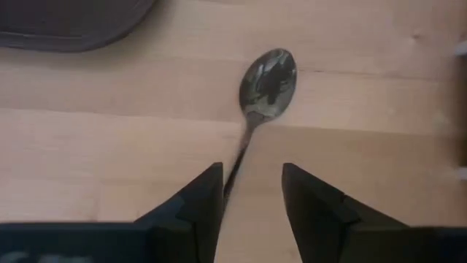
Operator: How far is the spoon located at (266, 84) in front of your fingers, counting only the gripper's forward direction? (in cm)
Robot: Roughly 7.5 cm.
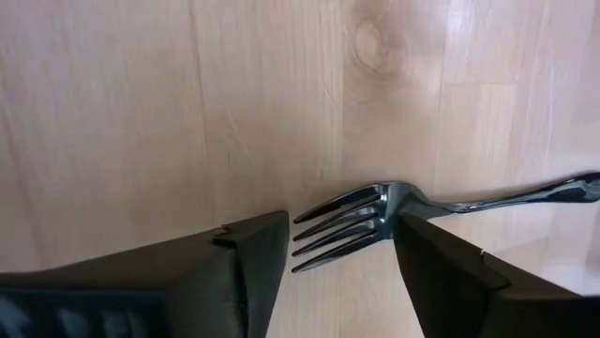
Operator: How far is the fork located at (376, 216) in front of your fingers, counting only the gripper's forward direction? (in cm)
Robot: Roughly 1.8 cm.
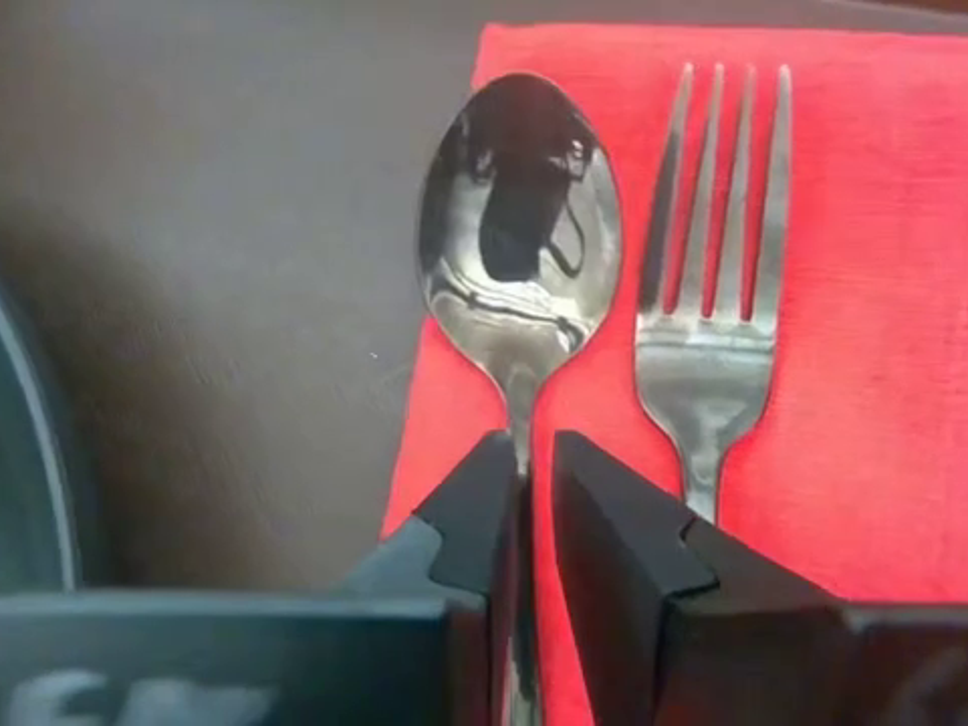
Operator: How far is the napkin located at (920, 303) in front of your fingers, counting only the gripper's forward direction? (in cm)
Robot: Roughly 1.3 cm.
